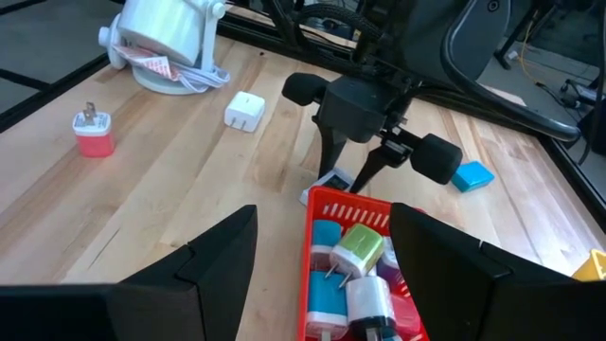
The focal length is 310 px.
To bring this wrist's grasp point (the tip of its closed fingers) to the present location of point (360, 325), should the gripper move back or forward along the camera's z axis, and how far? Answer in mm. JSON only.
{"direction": "forward", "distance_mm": 88}

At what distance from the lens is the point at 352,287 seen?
21.4 cm

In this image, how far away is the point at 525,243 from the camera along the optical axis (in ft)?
1.218

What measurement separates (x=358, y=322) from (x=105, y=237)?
0.208 m

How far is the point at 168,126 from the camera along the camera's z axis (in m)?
0.361

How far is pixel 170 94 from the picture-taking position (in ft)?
1.328

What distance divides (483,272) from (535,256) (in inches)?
15.47

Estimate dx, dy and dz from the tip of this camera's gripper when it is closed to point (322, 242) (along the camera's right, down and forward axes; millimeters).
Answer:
(7, 44, 148)

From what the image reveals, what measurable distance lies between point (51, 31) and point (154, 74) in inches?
86.10

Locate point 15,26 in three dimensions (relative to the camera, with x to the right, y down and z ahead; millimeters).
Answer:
(-1739, -852, 1865)

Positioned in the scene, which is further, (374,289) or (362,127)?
(362,127)

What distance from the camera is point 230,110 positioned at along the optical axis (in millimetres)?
375

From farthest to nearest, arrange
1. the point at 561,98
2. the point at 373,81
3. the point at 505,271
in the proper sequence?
the point at 561,98 → the point at 373,81 → the point at 505,271

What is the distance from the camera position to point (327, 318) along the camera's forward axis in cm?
20.6

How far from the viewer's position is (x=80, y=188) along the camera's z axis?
0.276 m

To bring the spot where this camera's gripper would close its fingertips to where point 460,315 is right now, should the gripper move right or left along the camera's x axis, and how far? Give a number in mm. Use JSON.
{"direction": "right", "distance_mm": 25}

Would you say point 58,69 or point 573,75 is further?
point 573,75

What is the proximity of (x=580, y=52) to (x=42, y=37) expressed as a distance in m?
5.218

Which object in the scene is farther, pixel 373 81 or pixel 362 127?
pixel 373 81

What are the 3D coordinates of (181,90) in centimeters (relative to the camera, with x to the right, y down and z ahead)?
(-15.7, -10.0, 40.1)

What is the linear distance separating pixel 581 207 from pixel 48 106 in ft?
2.360

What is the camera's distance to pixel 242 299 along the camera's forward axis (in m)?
0.089

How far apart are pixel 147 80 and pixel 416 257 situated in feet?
1.346

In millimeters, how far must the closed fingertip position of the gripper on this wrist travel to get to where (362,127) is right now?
147

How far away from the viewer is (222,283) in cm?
7.3

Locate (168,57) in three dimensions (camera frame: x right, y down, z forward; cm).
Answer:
(-16.1, -13.3, 37.0)

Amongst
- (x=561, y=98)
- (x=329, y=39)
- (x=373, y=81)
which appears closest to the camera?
(x=373, y=81)
